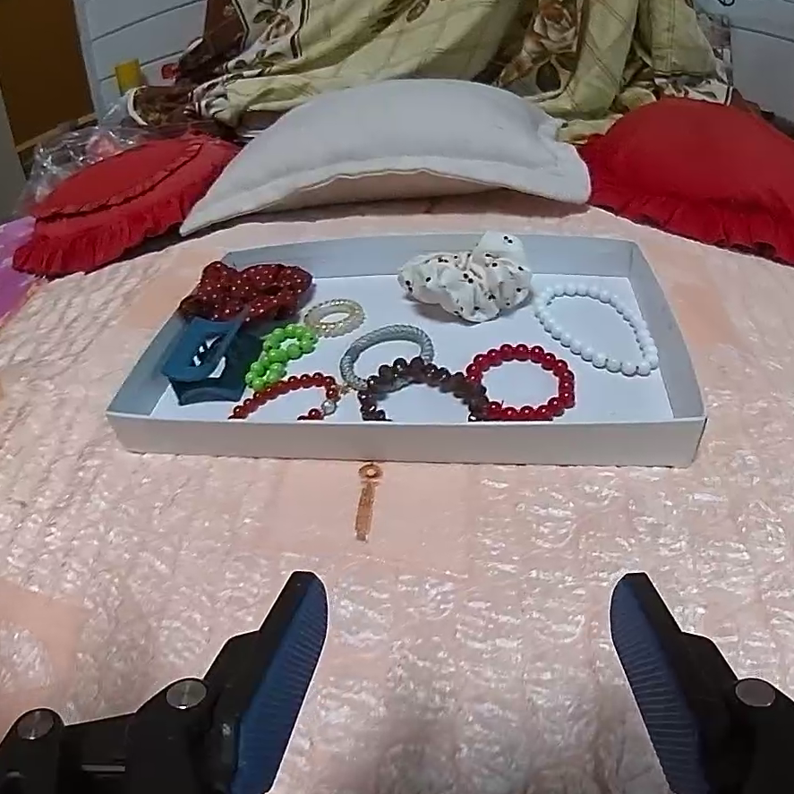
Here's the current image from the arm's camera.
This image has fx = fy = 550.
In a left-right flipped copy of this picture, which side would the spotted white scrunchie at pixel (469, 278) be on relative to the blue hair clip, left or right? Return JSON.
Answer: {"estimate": "left"}
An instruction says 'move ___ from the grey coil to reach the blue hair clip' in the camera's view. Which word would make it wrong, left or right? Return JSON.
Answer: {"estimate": "right"}
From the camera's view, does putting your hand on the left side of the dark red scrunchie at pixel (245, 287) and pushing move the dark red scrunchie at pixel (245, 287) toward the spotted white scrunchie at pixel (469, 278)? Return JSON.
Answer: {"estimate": "yes"}
